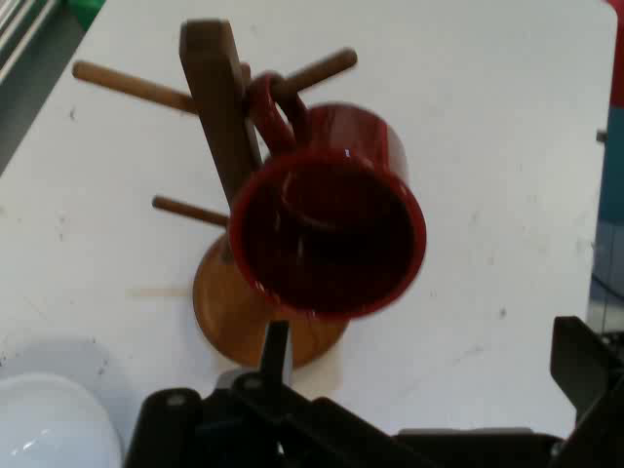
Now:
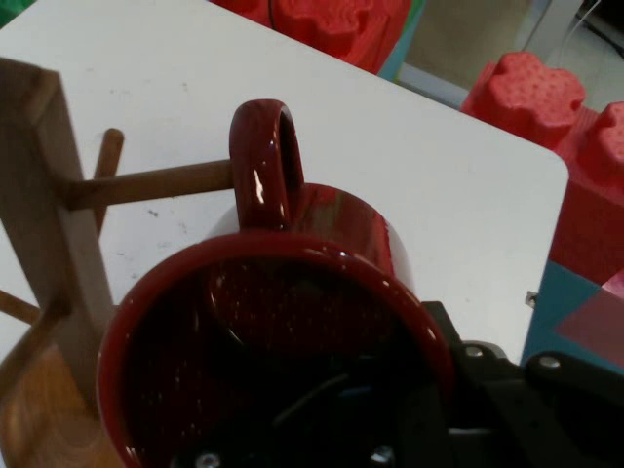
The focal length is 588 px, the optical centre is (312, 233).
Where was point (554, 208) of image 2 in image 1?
[610, 51]
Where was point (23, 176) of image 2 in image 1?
[221, 97]
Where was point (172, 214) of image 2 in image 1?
hidden
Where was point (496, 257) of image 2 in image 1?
[563, 108]
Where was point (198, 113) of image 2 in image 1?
[272, 49]
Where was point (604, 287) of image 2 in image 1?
out of view
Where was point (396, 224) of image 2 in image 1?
[466, 101]
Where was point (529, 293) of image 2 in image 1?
[599, 133]
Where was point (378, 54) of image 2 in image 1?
out of view
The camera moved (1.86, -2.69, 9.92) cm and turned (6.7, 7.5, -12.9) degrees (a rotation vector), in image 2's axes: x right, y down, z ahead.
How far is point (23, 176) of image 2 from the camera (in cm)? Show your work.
In image 1: (221, 97)
Lens distortion: small
Corrected for the turn = (221, 97) rotated by (-6.7, -7.5, 12.9) degrees = (169, 139)
Shift in x = 169 − 23 = 146 px
Pixels from centre = 169 − 312 = -143 px
Depth = (focal length × move right − pixels from centre × move ahead) / shift = (588 × 1.86 − (-143) × 9.92) / 146 = (1093.68 − (-1418.56)) / 146 = 2512.24 / 146 = 17.2 cm
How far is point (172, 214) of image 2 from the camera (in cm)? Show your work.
In image 1: hidden, so can't triangulate
Depth by eye ≈ 52.8 cm
